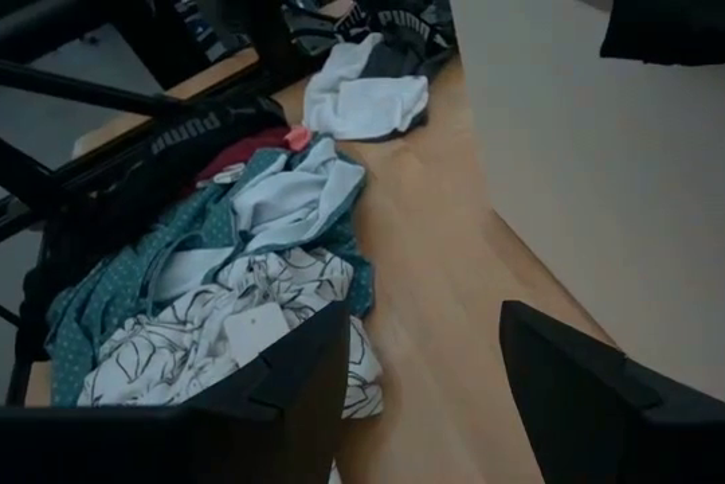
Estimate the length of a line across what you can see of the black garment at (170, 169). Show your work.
Physical size ≈ 28.4 cm
Edges: (24, 290), (258, 98)
Apparent size = sqrt((258 - 24)^2 + (290 - 98)^2) = 303 px
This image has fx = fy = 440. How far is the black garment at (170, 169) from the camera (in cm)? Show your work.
Distance = focal length * physical size / apparent size = 440 * 28.4 / 303 = 41.2 cm
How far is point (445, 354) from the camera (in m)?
0.29
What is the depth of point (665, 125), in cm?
14.1
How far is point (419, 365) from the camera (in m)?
0.29
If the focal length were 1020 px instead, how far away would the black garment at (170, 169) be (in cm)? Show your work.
Distance = focal length * physical size / apparent size = 1020 * 28.4 / 303 = 95.6 cm
